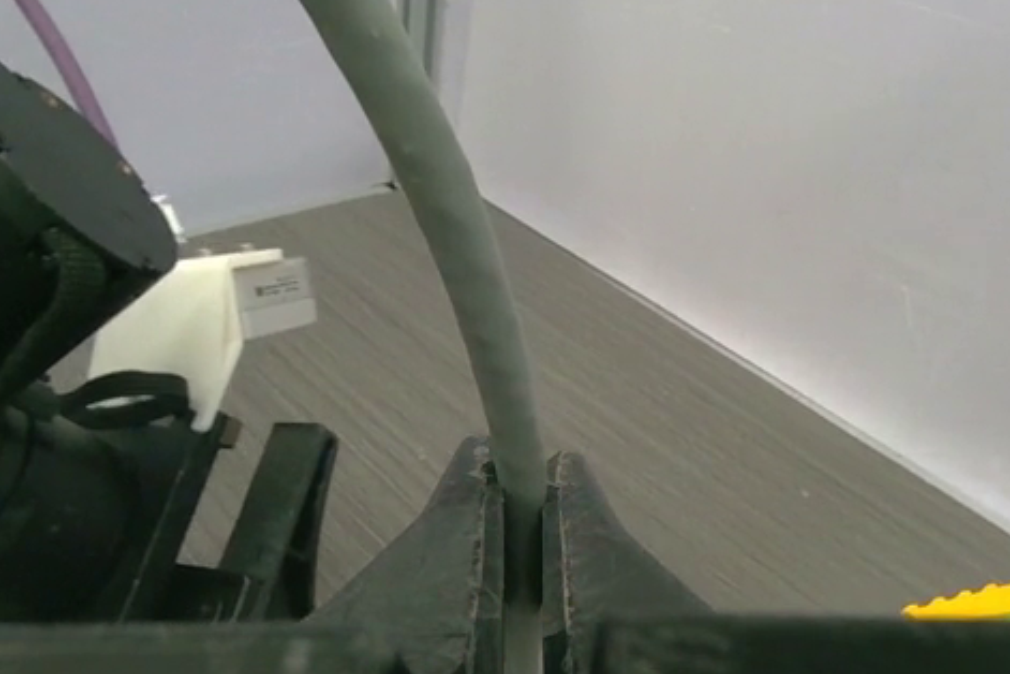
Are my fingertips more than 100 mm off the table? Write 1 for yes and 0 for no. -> 1
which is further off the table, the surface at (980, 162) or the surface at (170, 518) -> surface at (980, 162)
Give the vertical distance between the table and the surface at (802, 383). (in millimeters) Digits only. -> 0
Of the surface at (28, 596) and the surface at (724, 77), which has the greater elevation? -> surface at (724, 77)
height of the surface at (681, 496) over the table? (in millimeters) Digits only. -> 0
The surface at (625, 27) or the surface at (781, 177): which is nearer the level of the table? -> surface at (781, 177)
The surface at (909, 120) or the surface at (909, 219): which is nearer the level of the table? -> surface at (909, 219)
